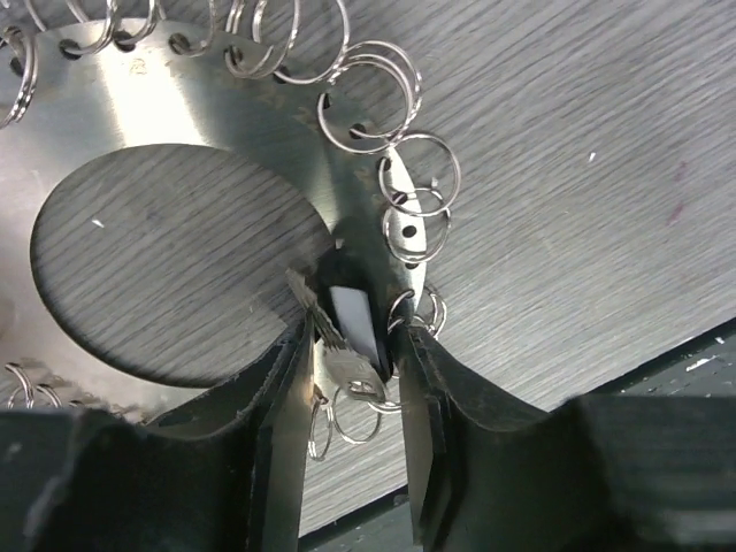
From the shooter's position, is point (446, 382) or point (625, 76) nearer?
point (446, 382)

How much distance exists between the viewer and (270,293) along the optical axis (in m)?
0.143

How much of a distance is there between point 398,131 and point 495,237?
0.048 meters

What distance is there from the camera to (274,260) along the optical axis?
0.137 m

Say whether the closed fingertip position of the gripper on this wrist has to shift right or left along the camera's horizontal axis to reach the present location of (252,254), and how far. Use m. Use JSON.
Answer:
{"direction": "left", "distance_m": 0.031}

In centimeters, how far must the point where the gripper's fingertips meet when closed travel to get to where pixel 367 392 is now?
2.1

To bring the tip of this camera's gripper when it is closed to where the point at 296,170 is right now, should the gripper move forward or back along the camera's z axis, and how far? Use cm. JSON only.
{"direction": "back", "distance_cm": 2.8}

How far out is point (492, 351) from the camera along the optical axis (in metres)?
0.173

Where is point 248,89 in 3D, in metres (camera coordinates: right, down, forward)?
(-0.029, -0.045, 0.107)

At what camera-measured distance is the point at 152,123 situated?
108 millimetres

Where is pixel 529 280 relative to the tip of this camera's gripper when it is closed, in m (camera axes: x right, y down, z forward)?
(0.059, -0.018, 0.008)

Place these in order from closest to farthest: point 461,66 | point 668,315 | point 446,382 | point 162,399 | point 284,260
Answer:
point 446,382, point 461,66, point 284,260, point 162,399, point 668,315

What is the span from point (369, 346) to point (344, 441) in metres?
0.068

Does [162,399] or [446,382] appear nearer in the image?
[446,382]

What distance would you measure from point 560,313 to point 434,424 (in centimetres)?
12.3

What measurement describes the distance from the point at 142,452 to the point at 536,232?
0.453 ft

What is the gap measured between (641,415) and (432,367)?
66mm

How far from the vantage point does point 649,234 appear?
0.155 m

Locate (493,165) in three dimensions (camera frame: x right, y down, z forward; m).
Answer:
(0.036, -0.033, 0.132)

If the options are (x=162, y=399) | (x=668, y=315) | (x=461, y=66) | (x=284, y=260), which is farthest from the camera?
(x=668, y=315)

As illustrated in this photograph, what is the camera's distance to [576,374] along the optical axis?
0.621 ft

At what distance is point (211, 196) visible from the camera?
123 millimetres

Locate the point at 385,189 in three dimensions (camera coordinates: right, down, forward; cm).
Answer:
(0.5, -2.5, 12.7)

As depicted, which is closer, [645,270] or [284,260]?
[284,260]

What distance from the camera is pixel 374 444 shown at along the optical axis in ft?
0.632

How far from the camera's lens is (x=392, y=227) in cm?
13.4

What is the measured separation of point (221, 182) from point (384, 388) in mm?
81
